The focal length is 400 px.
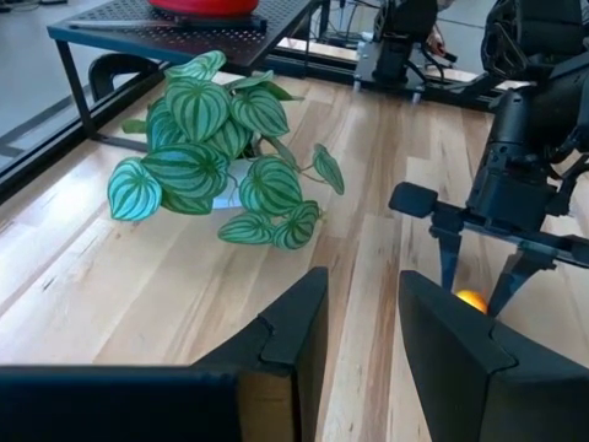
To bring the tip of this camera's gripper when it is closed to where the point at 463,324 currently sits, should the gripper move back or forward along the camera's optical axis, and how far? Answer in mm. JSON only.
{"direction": "back", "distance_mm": 38}

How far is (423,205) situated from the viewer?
340mm

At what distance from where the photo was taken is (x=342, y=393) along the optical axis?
0.296 m

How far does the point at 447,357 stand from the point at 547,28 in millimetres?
343

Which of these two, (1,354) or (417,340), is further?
(1,354)

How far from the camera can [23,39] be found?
2908mm

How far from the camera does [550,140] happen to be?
29.7cm

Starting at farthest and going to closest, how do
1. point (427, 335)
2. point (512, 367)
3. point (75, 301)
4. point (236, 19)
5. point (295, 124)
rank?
point (295, 124), point (236, 19), point (75, 301), point (427, 335), point (512, 367)

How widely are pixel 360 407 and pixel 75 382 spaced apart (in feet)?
0.946

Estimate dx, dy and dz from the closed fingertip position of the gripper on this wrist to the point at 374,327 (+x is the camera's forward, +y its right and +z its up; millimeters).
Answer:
(233, 51, -72)

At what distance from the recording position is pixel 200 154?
35.6cm

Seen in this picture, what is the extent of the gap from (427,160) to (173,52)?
35.0 centimetres

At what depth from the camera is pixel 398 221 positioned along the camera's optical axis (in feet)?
1.468

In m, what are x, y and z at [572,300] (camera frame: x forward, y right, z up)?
(0.374, 0.279, -0.080)

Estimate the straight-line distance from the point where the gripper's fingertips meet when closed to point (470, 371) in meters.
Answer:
0.047

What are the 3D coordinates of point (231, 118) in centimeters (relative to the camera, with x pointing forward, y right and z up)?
(36.1, -5.5, 9.1)

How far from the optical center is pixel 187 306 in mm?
347

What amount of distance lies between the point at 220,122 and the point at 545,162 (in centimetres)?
27.4

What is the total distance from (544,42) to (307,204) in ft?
0.782

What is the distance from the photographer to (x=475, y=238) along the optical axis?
0.434 m

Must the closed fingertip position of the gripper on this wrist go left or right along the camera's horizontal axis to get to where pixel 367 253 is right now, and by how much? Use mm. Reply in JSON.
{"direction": "right", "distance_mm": 56}

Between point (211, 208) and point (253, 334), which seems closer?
point (253, 334)

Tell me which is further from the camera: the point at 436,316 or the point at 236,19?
the point at 236,19

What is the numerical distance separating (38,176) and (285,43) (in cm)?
49.8

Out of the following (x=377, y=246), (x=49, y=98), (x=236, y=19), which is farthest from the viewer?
(x=49, y=98)

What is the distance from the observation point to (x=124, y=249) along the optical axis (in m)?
0.391

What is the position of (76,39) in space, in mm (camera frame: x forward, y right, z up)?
(430, -224, 187)
